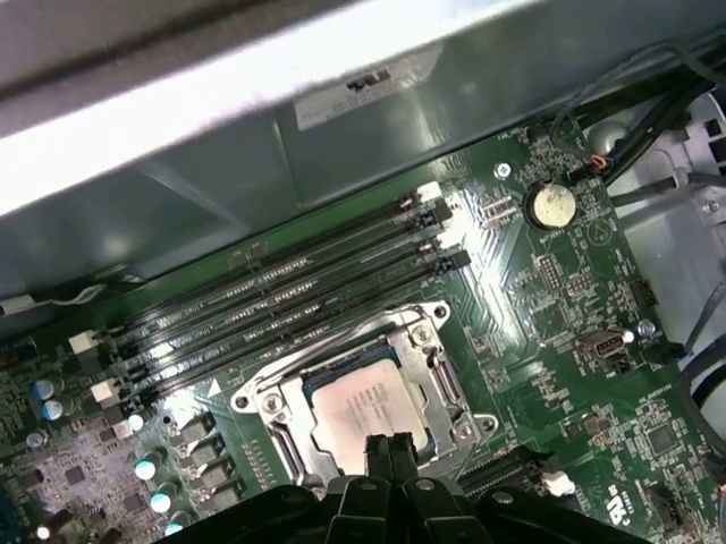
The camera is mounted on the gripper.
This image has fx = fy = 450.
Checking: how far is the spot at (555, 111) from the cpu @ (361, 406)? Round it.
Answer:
16 cm
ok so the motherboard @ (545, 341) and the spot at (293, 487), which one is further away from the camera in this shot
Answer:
the motherboard @ (545, 341)
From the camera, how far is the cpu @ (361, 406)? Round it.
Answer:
19 cm
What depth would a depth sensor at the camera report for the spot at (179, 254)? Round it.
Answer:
18 cm
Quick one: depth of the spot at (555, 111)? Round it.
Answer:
20 cm
